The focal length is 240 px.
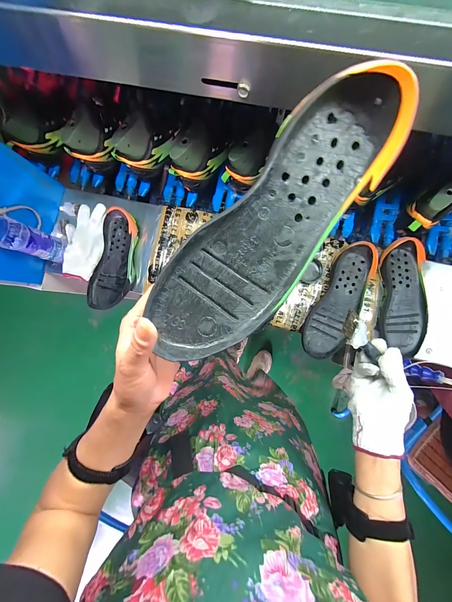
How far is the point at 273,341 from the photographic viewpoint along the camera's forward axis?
130.0 centimetres

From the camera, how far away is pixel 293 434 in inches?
18.30

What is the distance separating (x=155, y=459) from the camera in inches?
15.53

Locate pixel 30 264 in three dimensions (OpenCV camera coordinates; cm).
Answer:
(-55.0, -10.4, 68.7)

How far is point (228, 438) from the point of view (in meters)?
0.39

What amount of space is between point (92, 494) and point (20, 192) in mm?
648

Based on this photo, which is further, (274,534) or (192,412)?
(192,412)

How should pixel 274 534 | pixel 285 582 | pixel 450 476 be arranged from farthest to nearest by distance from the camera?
pixel 450 476
pixel 274 534
pixel 285 582

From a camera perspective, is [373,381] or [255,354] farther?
[255,354]

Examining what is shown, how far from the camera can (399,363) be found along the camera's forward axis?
373 mm

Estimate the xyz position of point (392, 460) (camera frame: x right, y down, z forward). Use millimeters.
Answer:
(232, 223, 341)

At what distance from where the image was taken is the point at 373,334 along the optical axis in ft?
1.88

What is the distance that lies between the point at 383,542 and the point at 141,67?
105.3cm

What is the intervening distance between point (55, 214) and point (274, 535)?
31.32 inches

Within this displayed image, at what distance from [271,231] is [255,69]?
65.8 centimetres

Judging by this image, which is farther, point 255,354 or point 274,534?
point 255,354

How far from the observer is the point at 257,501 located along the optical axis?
25.8cm

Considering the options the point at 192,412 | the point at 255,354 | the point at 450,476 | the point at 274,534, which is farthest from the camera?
the point at 255,354

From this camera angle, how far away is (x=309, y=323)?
0.57 metres

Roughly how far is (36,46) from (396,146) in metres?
0.72

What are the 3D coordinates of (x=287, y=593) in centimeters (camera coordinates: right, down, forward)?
(4.5, 21.5, 17.9)

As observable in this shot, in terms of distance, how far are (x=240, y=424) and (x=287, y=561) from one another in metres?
0.22

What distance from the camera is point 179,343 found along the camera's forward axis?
22.5cm
